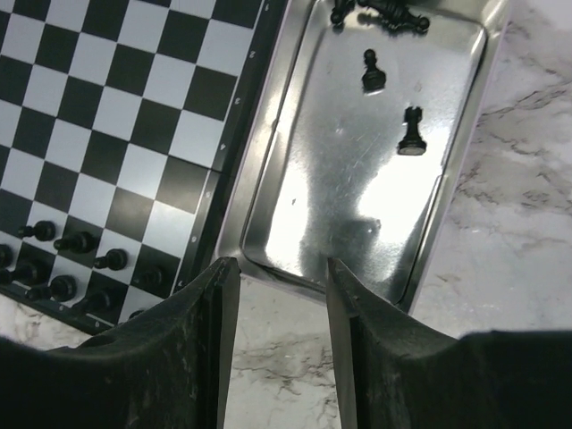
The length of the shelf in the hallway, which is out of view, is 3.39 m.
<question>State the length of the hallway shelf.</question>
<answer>The hallway shelf is 3.39 m long.</answer>
<question>How far away from the viewer does the surface at (x=434, y=181) sit (centimetres)?</question>
<answer>~24.3 centimeters</answer>
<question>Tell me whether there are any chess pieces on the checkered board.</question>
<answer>Yes, there are dark chess pieces on the board.</answer>
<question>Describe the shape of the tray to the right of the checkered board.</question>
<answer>The tray is rectangular.</answer>
<question>The surface at (x=53, y=223) vs the surface at (x=415, y=186): is the first one farther from the camera? Write 1 for yes and 0 for no.</question>
<answer>1</answer>
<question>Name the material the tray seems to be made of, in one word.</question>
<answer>Metal</answer>
<question>what depth is the silver tin at (x=342, y=179) at
Measure in centimetres.</question>
<answer>~25.6 centimeters</answer>
